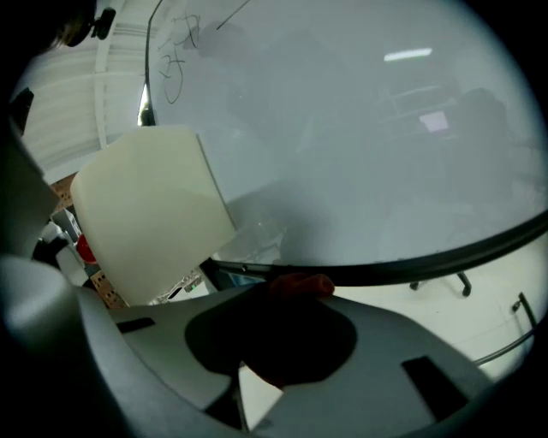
Input: How far from the camera would you say point (x=178, y=298) is?
1. 15.9 ft
2. 6.7 ft
3. 10.4 ft
4. 4.4 ft
Output: 4
Input: How far away does point (x=188, y=289) sit from the point where this was shot?
1. 2.7 ft
2. 5.7 ft
3. 0.6 ft
4. 1.3 ft
Output: 2
